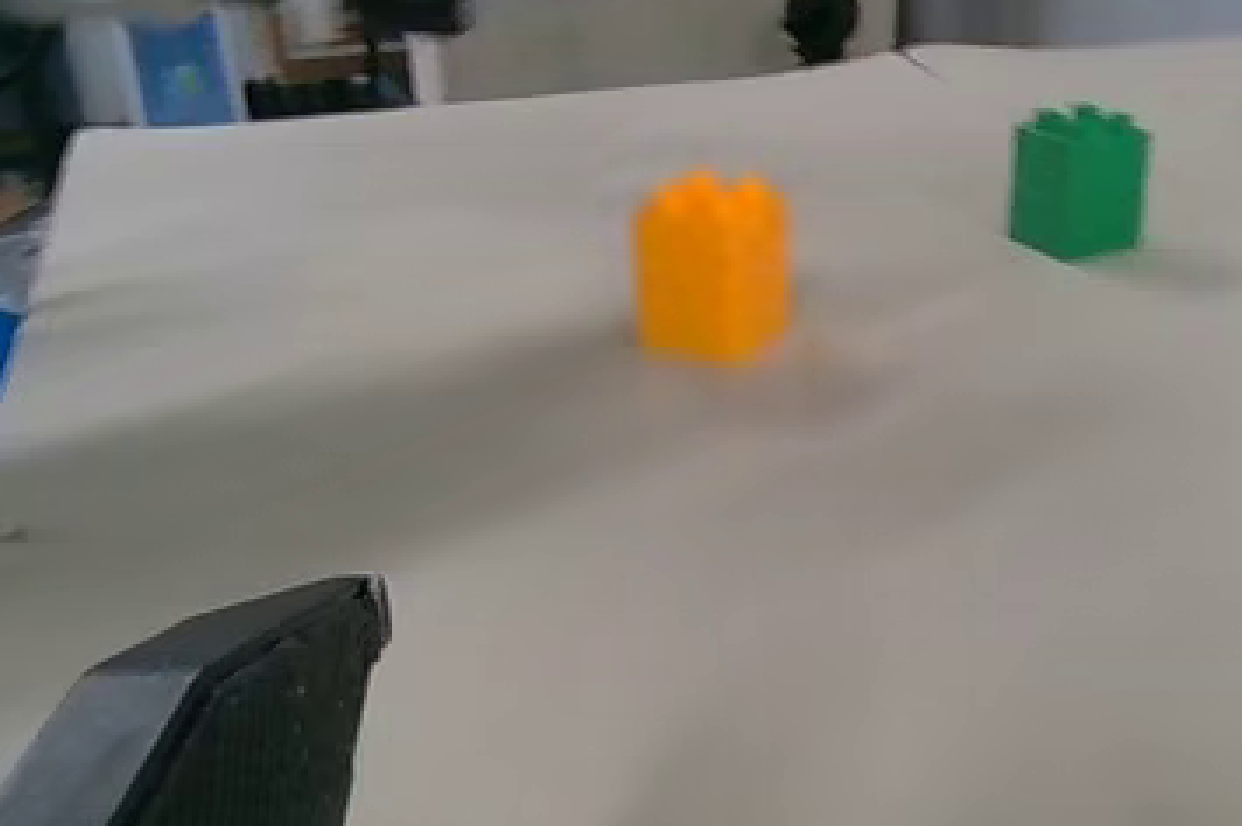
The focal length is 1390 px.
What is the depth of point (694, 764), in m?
0.217
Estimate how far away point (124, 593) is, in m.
0.269
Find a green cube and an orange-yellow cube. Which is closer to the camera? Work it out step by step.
Green cube: pixel (1079, 162), depth ≈ 42.4 cm
Orange-yellow cube: pixel (715, 243), depth ≈ 35.0 cm
Compare the depths: 35.0 < 42.4
Closer to the camera: orange-yellow cube
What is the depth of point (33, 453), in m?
0.320
